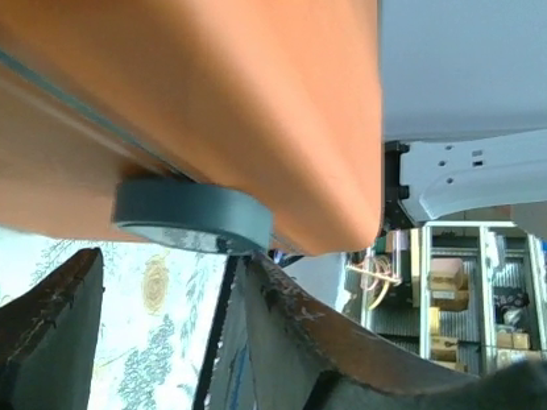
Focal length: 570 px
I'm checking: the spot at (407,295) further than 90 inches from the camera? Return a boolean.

True

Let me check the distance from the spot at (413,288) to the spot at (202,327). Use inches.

About 157.2 inches.

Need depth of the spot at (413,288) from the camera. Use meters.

About 4.283 meters.

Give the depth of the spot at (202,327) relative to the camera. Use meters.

About 0.457 meters.

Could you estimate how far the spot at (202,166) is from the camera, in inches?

About 4.4 inches.

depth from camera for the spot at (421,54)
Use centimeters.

About 85.4 centimeters.

